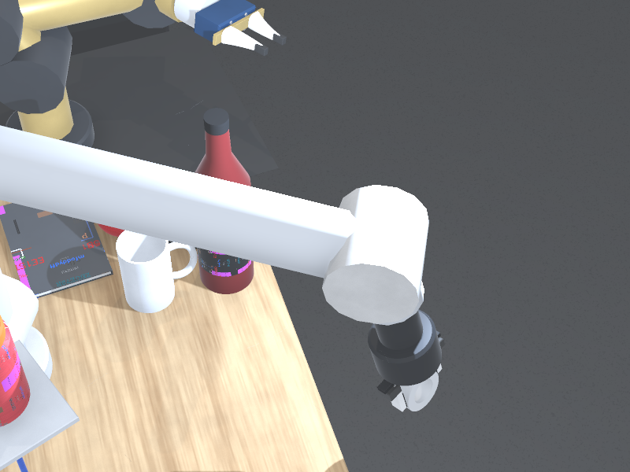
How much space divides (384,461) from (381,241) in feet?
4.342

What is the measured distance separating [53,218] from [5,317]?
30.5 centimetres

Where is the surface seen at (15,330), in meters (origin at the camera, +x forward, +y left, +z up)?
(1.252, 0.360, -0.113)

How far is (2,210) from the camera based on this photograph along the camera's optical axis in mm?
1521

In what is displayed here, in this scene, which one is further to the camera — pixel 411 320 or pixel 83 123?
pixel 83 123

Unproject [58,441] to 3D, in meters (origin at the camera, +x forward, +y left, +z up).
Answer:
(1.292, 0.317, -0.255)

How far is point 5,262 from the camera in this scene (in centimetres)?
147.2

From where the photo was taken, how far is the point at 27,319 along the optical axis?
4.199 feet

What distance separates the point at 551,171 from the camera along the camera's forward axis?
2795 mm

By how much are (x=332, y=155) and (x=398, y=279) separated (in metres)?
1.844

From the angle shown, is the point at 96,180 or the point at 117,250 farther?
the point at 117,250

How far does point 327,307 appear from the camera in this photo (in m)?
2.488

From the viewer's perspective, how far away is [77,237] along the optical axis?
149.2 cm

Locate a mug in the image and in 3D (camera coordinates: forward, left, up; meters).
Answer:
[152, 276], at (1.363, 0.212, -0.053)

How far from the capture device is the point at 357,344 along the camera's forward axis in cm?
242.1

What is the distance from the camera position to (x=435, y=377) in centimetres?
122.0

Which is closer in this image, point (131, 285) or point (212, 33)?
point (131, 285)

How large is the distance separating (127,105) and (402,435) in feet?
3.289
